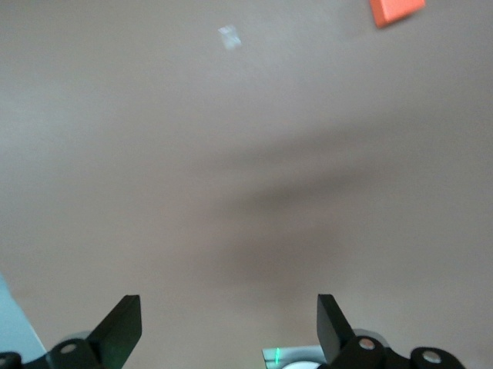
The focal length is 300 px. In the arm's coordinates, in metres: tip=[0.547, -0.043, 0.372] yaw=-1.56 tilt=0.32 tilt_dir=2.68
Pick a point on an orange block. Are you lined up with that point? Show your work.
Orange block: pixel (389, 13)
Spot straight below the gripper: (275, 143)
Error right in the picture ≈ 0.151 m
Error up in the picture ≈ 0.187 m
Picture right, in the arm's axes = (cos(yaw), sin(yaw)) = (cos(-1.56), sin(-1.56)) = (0.011, -1.000)
Picture up, in the arm's axes = (-sin(yaw), cos(yaw)) = (1.000, 0.011)
Move = error right × picture right + error up × picture up = 0.151 × (0.011, -1.000) + 0.187 × (1.000, 0.011) = (0.189, -0.149) m
Goal = tip + move = (0.547, -0.043) + (0.189, -0.149) = (0.736, -0.192) m
Distance to move = √(0.189² + (-0.149)²) = 0.241 m
Lined up (within 0.02 m)? 0.241 ≥ 0.02, so no
